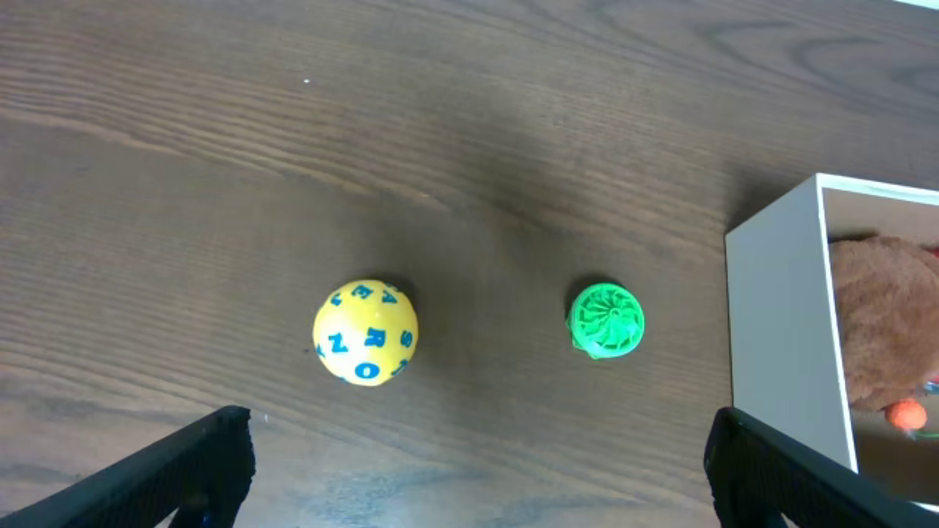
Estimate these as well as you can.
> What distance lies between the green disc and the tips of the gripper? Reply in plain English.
The gap between the jaw tips and the green disc is about 24.8 cm.
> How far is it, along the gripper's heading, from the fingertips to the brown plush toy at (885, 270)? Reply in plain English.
Along the tool axis, the brown plush toy sits beyond the tool tip by 19.7 cm.
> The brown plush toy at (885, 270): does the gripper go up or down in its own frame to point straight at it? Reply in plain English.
In the tool frame, the vertical direction toward the brown plush toy at (885, 270) is down.
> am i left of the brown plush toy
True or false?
True.
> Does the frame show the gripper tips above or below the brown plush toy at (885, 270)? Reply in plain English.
In the frame, the gripper tips are below the brown plush toy at (885, 270).
